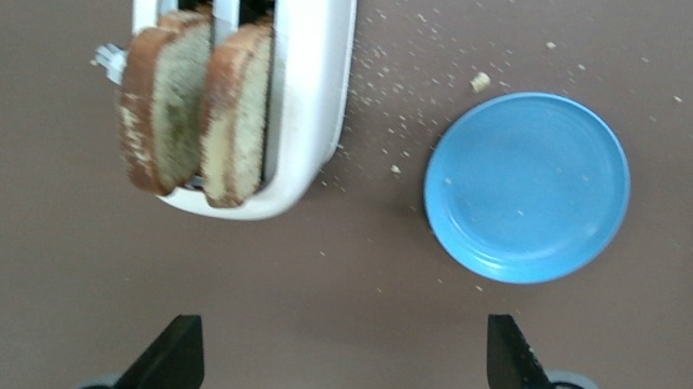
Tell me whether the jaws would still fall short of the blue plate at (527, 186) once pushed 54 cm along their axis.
nope
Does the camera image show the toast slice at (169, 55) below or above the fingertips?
In the camera image, the toast slice at (169, 55) is above the fingertips.
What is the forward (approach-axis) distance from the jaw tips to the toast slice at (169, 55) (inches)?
4.5 in from the fingertips.
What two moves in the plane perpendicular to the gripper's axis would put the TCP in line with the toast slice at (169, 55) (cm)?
The gripper should go 10.6 cm left and 10.1 cm up.
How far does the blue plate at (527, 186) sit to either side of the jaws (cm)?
16.3 cm right.
